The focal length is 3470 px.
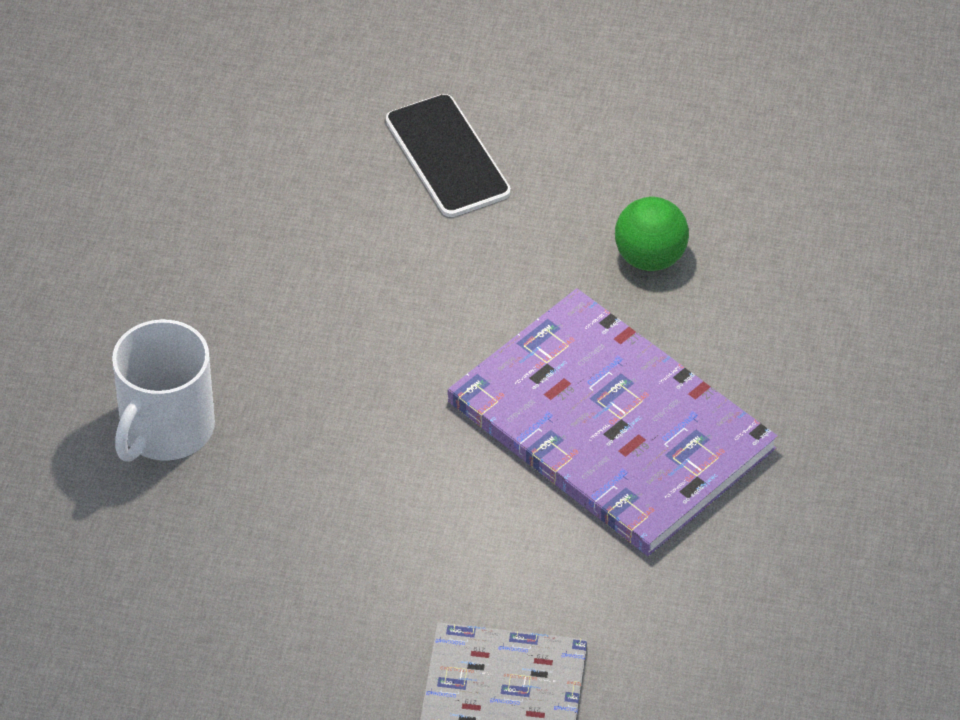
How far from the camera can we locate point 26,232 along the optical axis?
3149 mm

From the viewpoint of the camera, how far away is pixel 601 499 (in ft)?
9.629

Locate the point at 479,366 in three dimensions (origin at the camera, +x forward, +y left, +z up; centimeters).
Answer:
(302.7, 0.0, -0.6)

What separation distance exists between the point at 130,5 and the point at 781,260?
689 mm

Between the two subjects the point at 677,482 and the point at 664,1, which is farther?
the point at 664,1

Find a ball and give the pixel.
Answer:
(651, 233)

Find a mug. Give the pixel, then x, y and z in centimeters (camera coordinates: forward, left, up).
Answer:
[162, 391], at (291.3, 26.7, -2.6)

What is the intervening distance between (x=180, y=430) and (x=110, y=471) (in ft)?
0.242

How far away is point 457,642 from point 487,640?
0.97 inches

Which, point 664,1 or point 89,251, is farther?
point 664,1

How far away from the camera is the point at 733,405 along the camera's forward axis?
3.001m

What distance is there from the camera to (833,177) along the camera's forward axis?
3196mm

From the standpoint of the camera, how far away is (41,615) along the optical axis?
2877 mm

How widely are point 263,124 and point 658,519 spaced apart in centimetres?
59.0

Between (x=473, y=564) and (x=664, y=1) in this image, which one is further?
(x=664, y=1)

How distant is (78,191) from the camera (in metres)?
3.181

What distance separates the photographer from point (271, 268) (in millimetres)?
3122

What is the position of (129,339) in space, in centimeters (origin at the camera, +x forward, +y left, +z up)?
(295.9, 29.9, 1.8)

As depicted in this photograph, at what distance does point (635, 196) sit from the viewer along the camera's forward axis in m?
3.180
